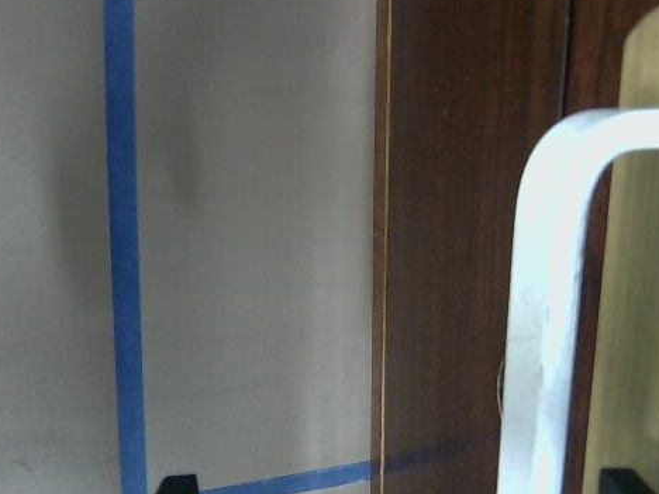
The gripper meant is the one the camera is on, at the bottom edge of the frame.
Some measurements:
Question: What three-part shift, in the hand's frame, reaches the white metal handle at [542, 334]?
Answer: Right 26 mm; up 45 mm; back 30 mm

